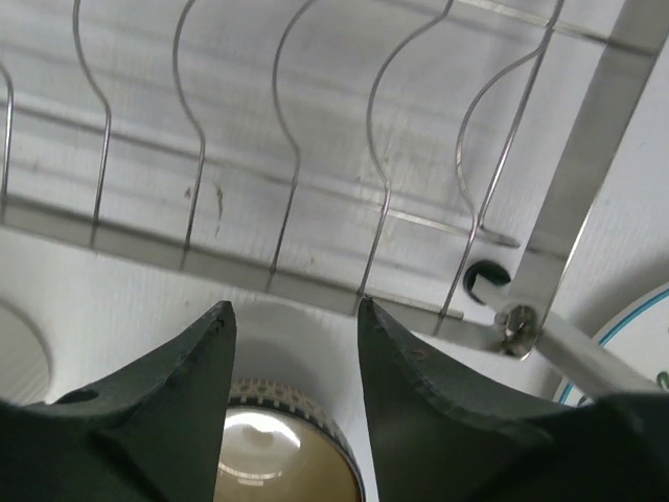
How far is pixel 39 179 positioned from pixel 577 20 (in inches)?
10.71

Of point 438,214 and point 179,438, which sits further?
point 438,214

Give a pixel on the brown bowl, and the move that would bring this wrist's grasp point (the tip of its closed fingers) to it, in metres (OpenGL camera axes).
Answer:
(284, 460), offset (-0.016, -0.102, -0.109)

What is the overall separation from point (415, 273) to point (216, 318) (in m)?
0.15

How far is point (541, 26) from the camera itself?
0.22m

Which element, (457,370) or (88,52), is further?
(88,52)

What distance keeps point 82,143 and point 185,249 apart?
7.3cm

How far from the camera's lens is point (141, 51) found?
20.6cm

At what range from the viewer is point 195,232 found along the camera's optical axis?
231mm

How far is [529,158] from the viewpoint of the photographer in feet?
0.76

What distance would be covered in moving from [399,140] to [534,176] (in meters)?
0.07

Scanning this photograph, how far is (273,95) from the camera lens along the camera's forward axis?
0.22 meters

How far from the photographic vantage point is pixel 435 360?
0.311ft

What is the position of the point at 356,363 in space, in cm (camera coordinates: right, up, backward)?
(1.2, -6.4, -25.7)

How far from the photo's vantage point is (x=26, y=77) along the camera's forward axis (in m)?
0.20

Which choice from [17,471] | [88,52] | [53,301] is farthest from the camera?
[53,301]

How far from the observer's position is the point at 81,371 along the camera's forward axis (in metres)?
0.25

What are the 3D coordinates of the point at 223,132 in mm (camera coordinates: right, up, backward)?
(-55, 58, -219)
